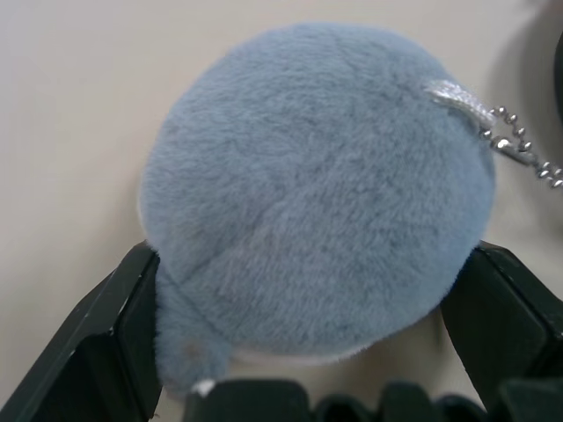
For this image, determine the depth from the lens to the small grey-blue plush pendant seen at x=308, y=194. ~6.5 centimeters
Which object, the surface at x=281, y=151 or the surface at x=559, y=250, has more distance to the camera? The surface at x=559, y=250
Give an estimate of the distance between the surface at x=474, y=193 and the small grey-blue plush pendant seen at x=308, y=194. ~3.5 centimeters
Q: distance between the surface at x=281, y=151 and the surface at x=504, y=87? ~9.1 centimeters
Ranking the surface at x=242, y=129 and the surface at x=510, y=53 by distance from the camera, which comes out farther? The surface at x=510, y=53
